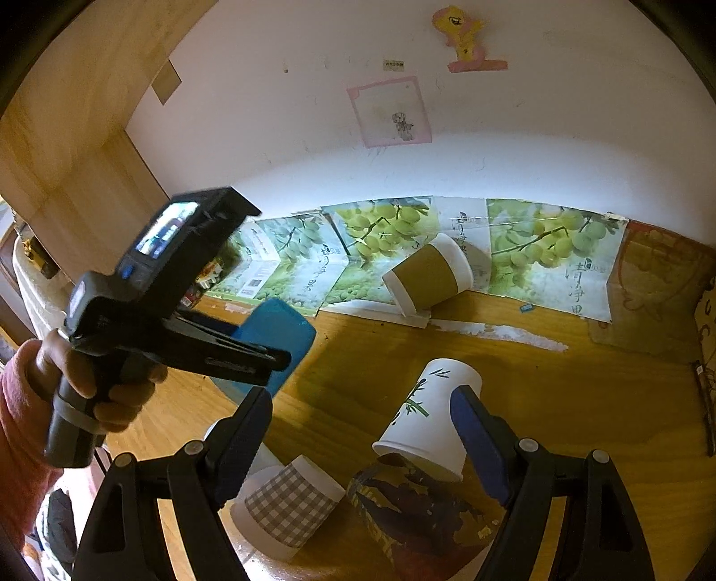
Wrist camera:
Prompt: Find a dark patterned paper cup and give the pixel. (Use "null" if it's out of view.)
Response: (292, 508)

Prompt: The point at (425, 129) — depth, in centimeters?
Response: Around 21.0 centimeters

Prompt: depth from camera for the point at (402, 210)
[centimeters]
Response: Around 30.0 centimeters

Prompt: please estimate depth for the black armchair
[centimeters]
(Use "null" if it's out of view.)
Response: null

